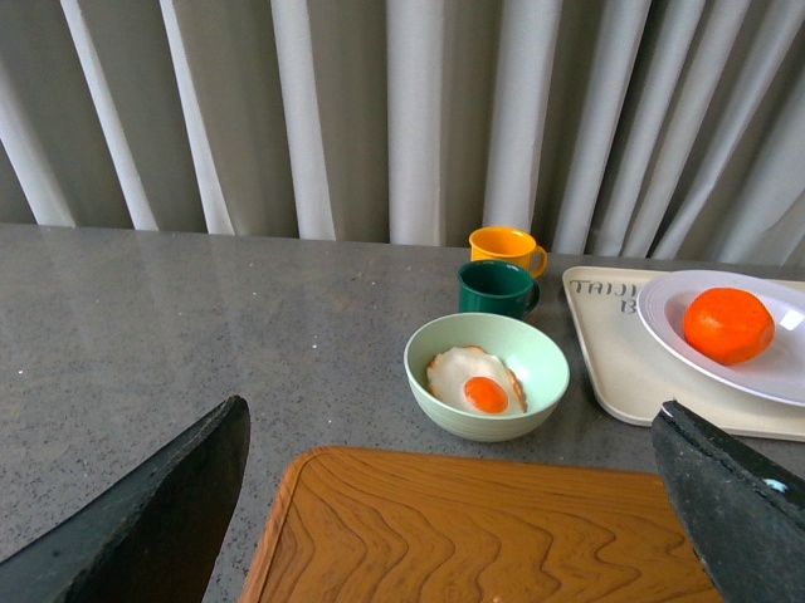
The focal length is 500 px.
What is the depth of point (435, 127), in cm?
58.9
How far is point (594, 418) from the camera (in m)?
0.42
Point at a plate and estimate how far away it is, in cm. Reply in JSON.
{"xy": [772, 376], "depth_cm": 46.4}
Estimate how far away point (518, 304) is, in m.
0.47
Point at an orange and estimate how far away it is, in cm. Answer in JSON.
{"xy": [727, 323], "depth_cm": 45.3}
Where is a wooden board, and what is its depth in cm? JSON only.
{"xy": [367, 524], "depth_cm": 31.9}
